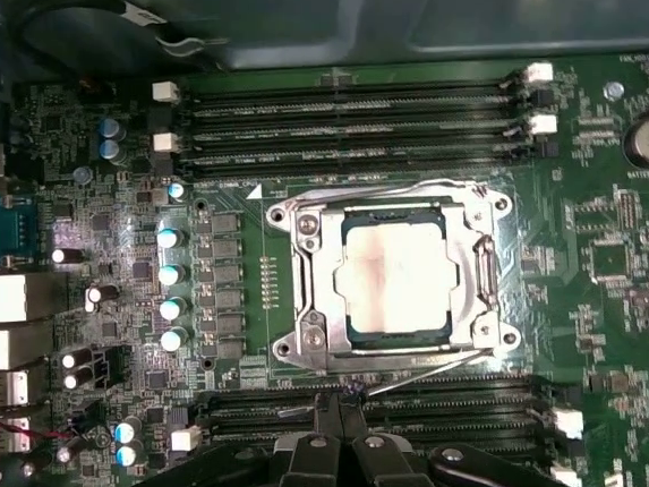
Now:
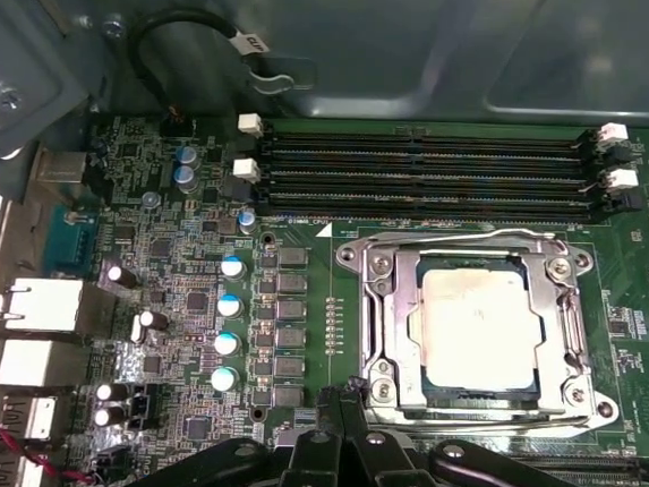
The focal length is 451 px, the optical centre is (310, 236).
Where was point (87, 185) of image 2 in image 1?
[13, 175]
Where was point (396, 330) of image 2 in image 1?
[324, 284]
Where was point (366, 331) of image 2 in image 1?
[297, 286]
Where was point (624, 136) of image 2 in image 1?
[549, 77]
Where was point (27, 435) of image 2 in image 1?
[9, 403]
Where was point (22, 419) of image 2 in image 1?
[2, 391]
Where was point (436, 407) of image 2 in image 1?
[360, 349]
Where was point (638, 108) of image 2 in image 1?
[574, 36]
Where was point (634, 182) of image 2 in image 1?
[553, 129]
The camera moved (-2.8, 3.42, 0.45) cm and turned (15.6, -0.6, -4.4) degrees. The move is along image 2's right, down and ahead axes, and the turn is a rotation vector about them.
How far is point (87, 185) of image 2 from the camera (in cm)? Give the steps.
In image 1: (13, 175)
Lens distortion: small
Corrected for the turn = (13, 175) rotated by (-15.6, 0.6, 4.4) degrees = (22, 276)
Disparity in y = 276 - 185 = 91 px
Pixels from centre = 276 - 236 = 40 px
Depth = (focal length * move down - pixels from centre * move ahead) / disparity = (451 * 3.42 - 40 * 0.45) / 91 = (1542.42 - 18) / 91 = 1524.42 / 91 = 16.8 cm
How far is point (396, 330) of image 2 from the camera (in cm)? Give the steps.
In image 1: (324, 284)
Lens distortion: small
Corrected for the turn = (324, 284) rotated by (-15.6, 0.6, 4.4) degrees = (321, 416)
Disparity in y = 416 - 330 = 86 px
Pixels from centre = 416 - 236 = 180 px
Depth = (focal length * move down - pixels from centre * move ahead) / disparity = (451 * 3.42 - 180 * 0.45) / 86 = (1542.42 - 81) / 86 = 1461.42 / 86 = 17.0 cm
